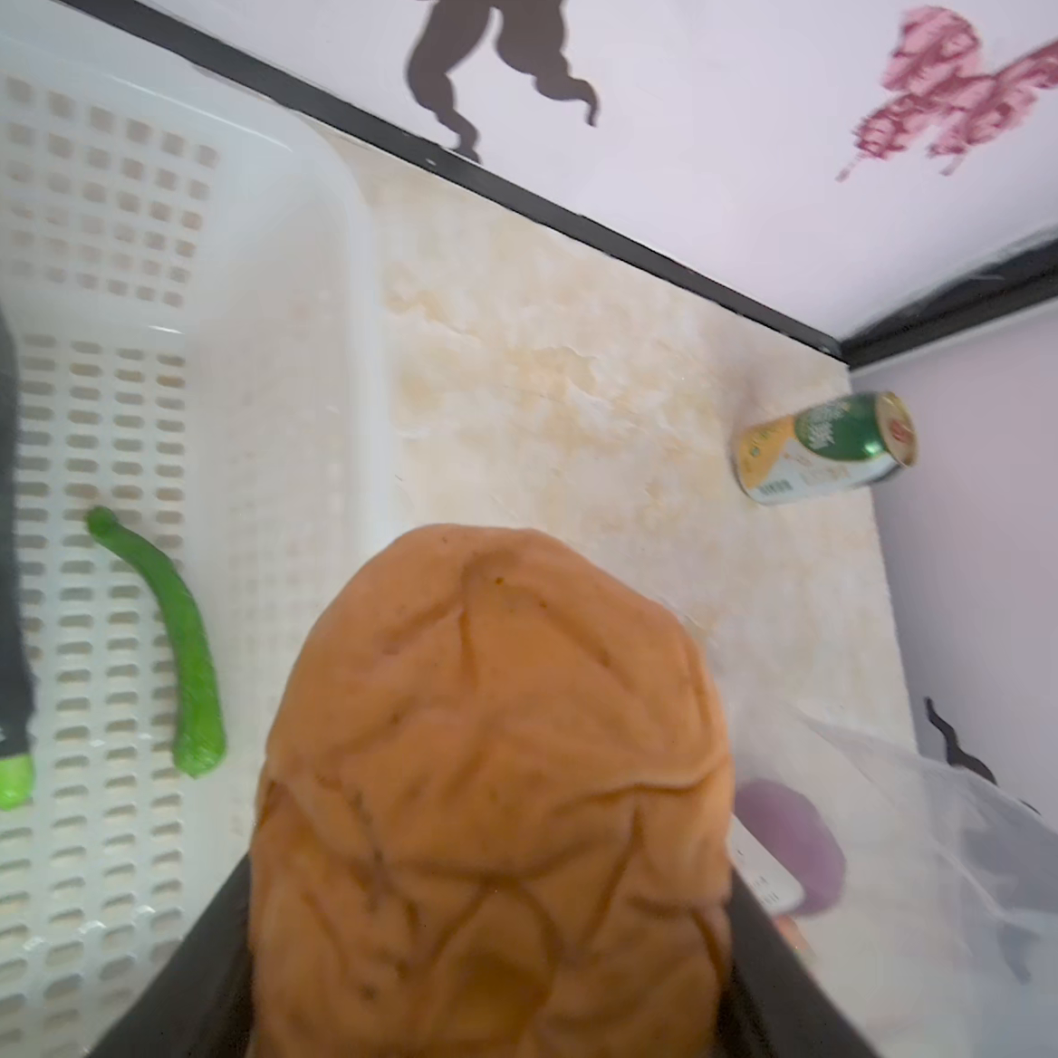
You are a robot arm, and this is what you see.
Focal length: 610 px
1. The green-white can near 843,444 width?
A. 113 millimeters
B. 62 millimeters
B.
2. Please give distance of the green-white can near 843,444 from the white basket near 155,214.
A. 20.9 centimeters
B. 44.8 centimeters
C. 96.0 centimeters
B.
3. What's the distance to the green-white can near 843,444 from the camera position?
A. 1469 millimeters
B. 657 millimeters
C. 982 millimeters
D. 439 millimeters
D.
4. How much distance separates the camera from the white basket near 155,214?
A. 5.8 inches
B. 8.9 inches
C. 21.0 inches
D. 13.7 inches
B.
